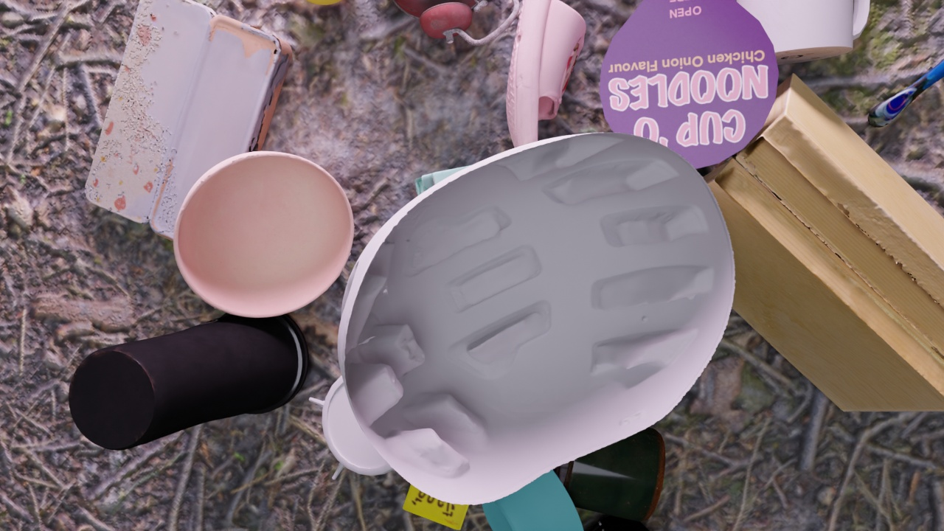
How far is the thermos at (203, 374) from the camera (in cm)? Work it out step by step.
Opposite edges: (70, 410), (307, 346)
Actual size across the view ≈ 20.8 cm
Size in the image = sqrt((307 - 70)^2 + (410 - 346)^2) = 245 px
Focal length ≈ 680 px
Depth = focal length * actual size / size in the image = 680 * 20.8 / 245 = 57.7 cm
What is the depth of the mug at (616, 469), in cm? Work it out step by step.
Opposite edges: (564, 485), (664, 442)
Actual size across the view ≈ 9.9 cm
Size in the image = sqrt((664 - 564)^2 + (485 - 442)^2) = 109 px
Depth = focal length * actual size / size in the image = 680 * 9.9 / 109 = 61.8 cm
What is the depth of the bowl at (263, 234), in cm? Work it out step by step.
Opposite edges: (173, 234), (353, 234)
Actual size across the view ≈ 16.2 cm
Size in the image = 353 - 173 = 180 px
Depth = focal length * actual size / size in the image = 680 * 16.2 / 180 = 61.2 cm
